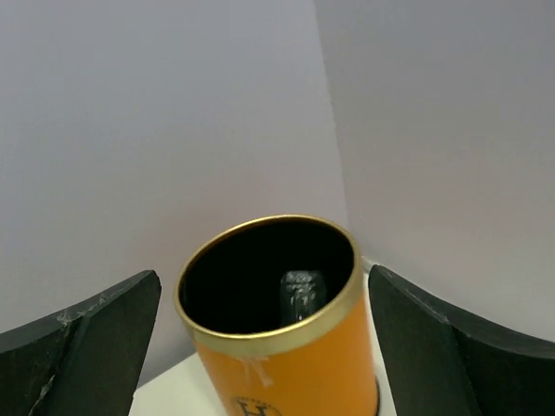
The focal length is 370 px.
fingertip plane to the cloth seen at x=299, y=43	cloth not found
